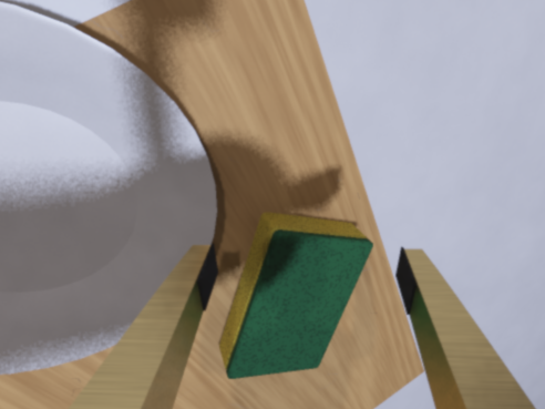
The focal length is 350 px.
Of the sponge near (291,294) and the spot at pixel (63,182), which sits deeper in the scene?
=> The sponge near (291,294).
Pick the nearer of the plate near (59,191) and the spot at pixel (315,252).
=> The plate near (59,191).
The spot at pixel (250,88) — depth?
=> 17.8 cm.
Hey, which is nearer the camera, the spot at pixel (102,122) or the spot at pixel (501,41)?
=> The spot at pixel (102,122).
